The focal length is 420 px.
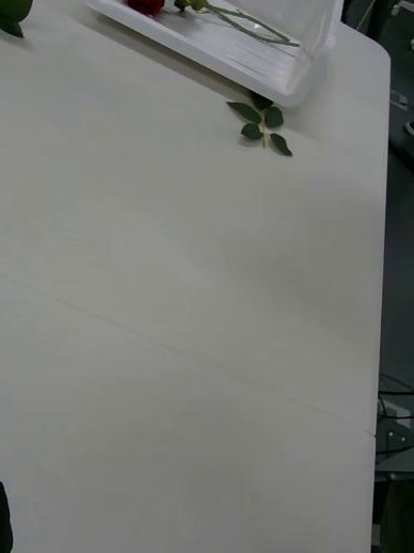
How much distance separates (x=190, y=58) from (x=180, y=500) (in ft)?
1.937

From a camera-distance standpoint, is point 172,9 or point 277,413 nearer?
point 277,413

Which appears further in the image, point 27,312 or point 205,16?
point 205,16

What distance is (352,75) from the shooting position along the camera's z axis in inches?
32.94

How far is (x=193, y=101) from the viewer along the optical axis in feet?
2.034

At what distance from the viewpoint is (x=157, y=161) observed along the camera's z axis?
533mm

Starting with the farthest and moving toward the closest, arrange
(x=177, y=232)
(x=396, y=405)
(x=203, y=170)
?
(x=396, y=405), (x=203, y=170), (x=177, y=232)

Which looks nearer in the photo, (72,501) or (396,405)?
(72,501)

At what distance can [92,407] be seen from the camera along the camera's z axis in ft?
1.178

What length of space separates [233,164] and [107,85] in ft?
0.666

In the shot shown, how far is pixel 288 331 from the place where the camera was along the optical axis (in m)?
0.473

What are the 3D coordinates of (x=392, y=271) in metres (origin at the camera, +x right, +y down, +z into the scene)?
(0.766, -0.019, 1.745)

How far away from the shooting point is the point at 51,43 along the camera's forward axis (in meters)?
0.578

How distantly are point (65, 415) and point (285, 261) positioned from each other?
0.312 metres

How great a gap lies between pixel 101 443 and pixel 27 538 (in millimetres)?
84

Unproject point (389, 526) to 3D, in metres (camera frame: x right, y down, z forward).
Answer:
(0.044, 0.060, 0.098)

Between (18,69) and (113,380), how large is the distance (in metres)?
0.421

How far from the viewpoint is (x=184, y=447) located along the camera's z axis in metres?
0.369

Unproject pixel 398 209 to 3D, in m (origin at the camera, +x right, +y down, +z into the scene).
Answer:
(0.897, -0.312, 1.981)

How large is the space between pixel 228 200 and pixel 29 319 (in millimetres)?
287

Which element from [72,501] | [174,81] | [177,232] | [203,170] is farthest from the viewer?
[174,81]

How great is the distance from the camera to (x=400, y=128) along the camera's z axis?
236.8cm

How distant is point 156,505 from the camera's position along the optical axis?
33.8 centimetres
